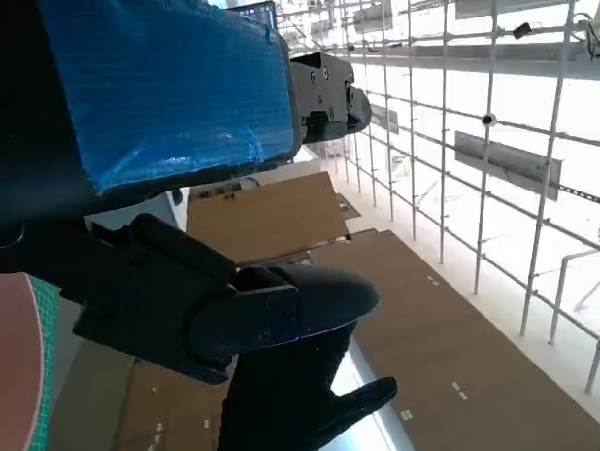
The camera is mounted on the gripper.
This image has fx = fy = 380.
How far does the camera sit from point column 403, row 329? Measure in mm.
Its depth is about 2318 mm.

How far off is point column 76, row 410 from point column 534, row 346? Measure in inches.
That's roughly 102.0 in.

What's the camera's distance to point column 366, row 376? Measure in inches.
84.6 in.

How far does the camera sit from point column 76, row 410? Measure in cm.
174.5 cm or so.

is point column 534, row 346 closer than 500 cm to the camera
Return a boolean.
true

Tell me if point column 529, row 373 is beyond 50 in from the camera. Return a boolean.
true

